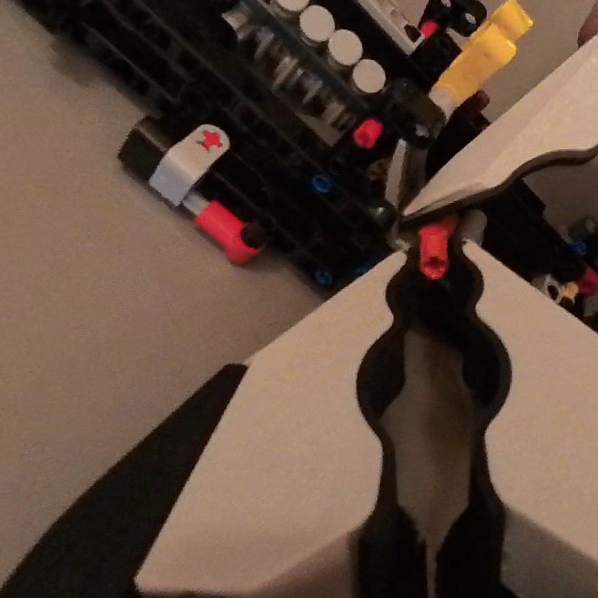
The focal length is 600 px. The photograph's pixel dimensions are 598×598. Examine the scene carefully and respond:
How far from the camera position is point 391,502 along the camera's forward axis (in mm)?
72

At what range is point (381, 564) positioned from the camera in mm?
73

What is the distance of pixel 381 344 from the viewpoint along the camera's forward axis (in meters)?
0.099

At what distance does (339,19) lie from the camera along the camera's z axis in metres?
0.149

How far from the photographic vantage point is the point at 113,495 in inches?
3.20

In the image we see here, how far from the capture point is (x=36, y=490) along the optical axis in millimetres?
122

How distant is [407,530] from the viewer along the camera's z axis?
148mm

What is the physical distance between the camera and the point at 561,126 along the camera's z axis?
13.0 cm
